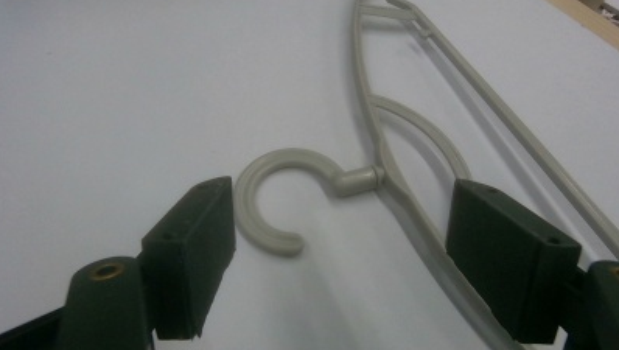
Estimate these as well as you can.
- Measure the straight-line distance from the hook at x=246, y=199 to the spot at pixel x=479, y=170. Measure in inches. No need to be exact.
= 6
- Give me the depth of the hook at x=246, y=199. Measure in inches. No need to be exact.
= 7
- What is the depth value of the spot at pixel x=364, y=119? Measure in inches. No need to be exact.
= 9
- The spot at pixel x=310, y=139 — depth? Measure in inches. No need to be exact.
= 8
- What's the camera's distance to the spot at pixel x=437, y=92? Measure in inches. No need to be exact.
= 10
